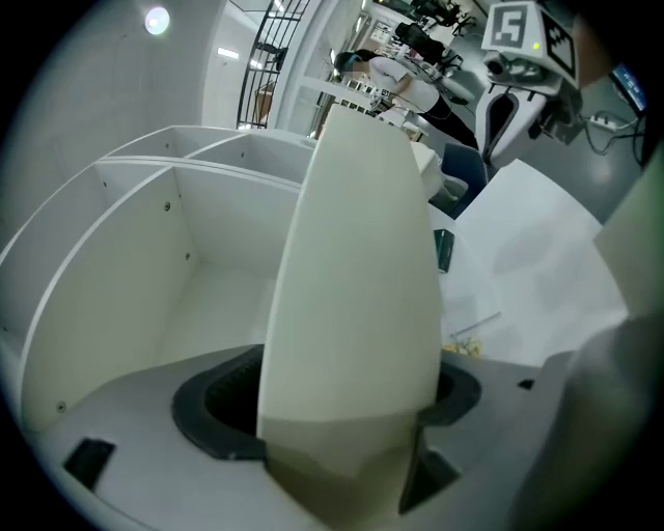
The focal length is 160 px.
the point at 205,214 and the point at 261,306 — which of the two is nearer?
the point at 205,214

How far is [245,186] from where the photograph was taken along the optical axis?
7.87 inches

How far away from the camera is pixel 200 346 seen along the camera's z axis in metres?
0.228

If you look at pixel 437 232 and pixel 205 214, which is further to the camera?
pixel 437 232

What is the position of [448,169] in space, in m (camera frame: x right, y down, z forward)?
(0.713, -0.596, 0.763)

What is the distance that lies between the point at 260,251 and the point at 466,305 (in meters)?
0.674

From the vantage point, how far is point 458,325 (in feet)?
1.531

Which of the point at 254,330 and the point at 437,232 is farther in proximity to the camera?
the point at 437,232

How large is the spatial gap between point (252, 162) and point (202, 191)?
29.9 cm

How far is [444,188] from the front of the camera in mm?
1262

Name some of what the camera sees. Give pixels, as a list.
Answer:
- box (354, 270)

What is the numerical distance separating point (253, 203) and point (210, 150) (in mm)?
186

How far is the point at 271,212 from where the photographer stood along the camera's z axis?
0.237m

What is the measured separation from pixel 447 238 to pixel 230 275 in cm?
74.5

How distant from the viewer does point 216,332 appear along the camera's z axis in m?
0.258

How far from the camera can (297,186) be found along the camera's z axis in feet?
0.742

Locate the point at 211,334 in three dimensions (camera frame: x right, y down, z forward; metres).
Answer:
(-0.250, 0.142, 0.251)

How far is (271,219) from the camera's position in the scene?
0.813 feet
